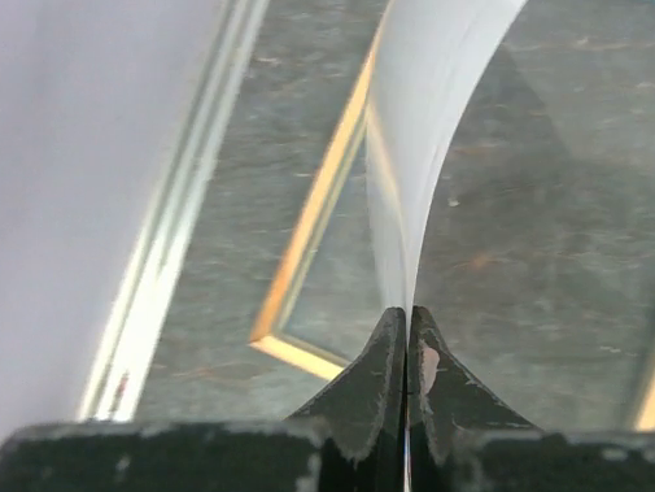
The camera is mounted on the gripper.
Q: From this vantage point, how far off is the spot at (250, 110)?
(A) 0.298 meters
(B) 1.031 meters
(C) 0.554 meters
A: (C) 0.554 meters
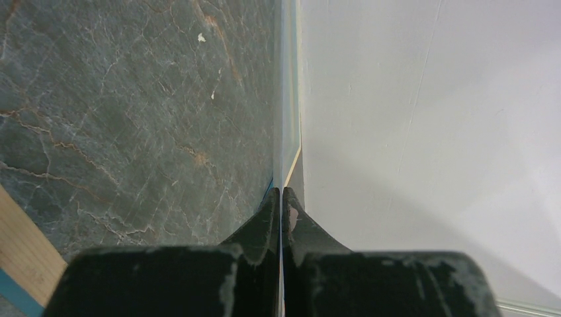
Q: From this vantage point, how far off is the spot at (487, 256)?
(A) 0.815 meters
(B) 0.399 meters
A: (A) 0.815 meters
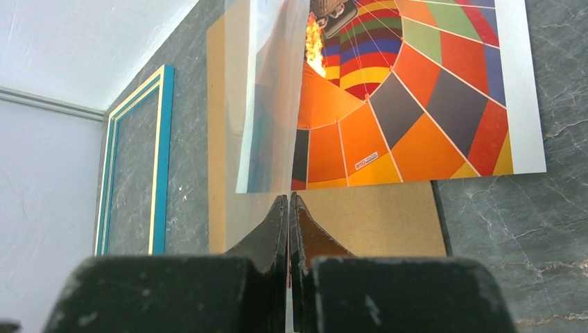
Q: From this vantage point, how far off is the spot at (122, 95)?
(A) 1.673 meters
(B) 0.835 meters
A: (B) 0.835 meters
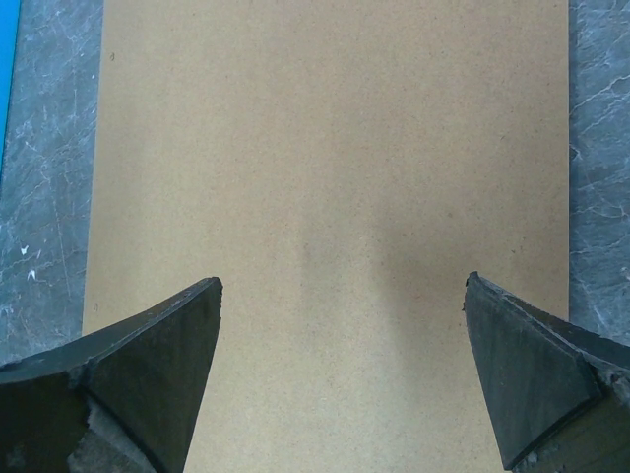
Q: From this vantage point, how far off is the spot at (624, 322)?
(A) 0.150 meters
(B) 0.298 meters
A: (A) 0.150 meters
